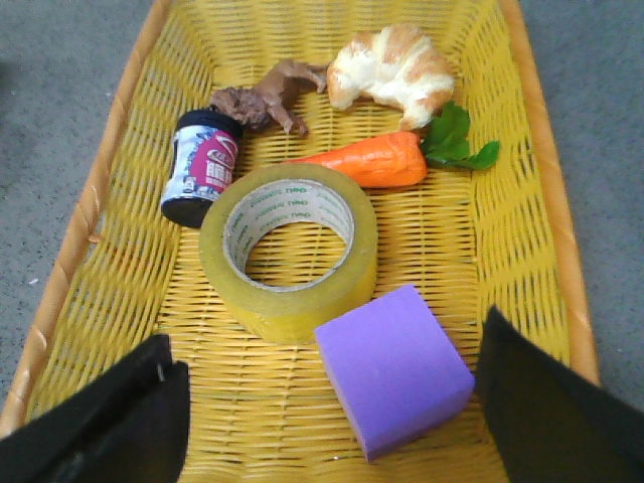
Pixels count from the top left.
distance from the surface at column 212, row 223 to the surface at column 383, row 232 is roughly 12cm
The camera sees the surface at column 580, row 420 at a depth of 7cm.
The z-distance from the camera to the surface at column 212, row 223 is 31cm.
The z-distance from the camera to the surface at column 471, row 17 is 40cm.
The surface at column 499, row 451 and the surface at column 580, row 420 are 4cm apart.
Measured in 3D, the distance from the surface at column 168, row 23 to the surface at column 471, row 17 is 24cm.
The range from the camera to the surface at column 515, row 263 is 30cm.
